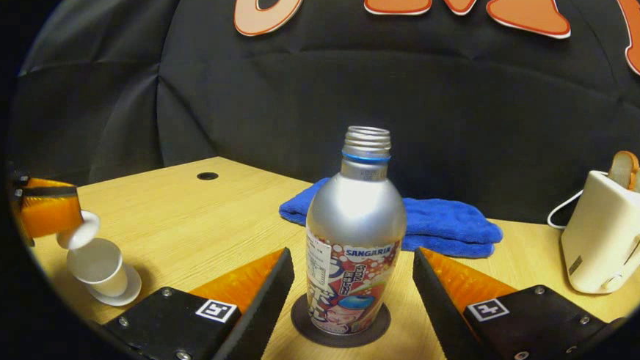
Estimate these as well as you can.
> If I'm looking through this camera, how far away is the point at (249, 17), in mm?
~383 millimetres
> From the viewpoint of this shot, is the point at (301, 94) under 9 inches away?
no
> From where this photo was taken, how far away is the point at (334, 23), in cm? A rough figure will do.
~30 centimetres
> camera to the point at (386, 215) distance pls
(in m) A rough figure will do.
~0.10 metres
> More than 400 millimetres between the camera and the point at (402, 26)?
no
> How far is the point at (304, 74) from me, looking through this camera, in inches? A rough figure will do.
~15 inches
